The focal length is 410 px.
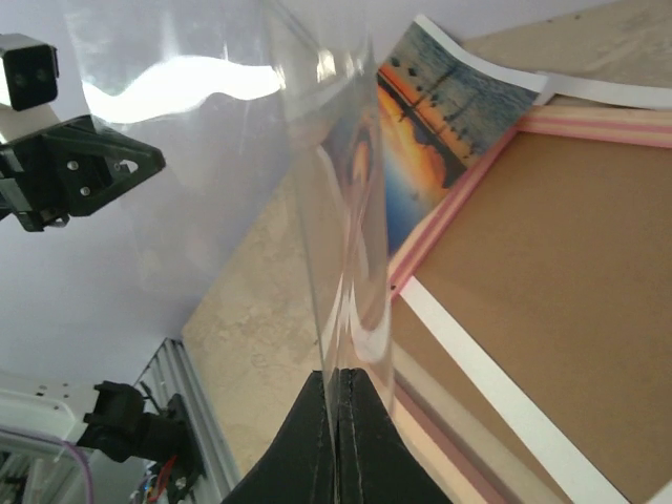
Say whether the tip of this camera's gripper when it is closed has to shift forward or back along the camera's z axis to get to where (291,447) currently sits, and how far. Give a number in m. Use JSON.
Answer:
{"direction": "back", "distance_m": 0.036}

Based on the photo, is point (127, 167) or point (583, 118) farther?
point (583, 118)

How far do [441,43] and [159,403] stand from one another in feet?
2.65

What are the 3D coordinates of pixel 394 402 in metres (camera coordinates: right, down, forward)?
(0.053, 0.140, 0.377)

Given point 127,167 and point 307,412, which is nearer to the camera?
point 307,412

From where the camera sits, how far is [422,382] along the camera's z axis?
38.3 centimetres

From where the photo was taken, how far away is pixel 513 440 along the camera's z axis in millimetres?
301

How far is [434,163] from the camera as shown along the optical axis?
54.0cm

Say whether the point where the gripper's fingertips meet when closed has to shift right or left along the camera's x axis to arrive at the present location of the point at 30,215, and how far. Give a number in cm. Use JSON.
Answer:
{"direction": "left", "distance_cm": 23.1}

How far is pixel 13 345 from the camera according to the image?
0.78 m

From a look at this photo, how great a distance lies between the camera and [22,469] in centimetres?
121.8

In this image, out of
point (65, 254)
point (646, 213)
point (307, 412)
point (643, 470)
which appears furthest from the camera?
point (65, 254)

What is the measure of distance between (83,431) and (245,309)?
28.7 centimetres

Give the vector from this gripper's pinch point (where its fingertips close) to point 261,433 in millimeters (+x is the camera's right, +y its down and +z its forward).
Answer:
(-95, 198, 422)

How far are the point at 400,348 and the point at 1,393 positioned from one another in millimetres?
495

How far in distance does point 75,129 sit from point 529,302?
0.39 m

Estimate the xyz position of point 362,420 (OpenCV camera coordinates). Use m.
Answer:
(0.004, 0.028, 0.068)

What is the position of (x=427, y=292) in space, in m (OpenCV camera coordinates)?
(0.097, 0.045, 0.435)

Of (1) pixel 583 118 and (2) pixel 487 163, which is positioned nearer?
(1) pixel 583 118

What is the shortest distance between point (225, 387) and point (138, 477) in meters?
0.23

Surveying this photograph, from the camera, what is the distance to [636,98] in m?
0.38

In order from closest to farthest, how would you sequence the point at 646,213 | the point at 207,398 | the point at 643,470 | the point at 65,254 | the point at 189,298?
1. the point at 643,470
2. the point at 646,213
3. the point at 207,398
4. the point at 65,254
5. the point at 189,298

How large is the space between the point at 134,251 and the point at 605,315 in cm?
82.2

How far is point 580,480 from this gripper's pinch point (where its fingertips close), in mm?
254

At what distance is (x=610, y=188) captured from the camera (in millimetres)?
347

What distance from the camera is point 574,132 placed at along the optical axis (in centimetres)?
39.7

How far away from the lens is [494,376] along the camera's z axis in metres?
0.34
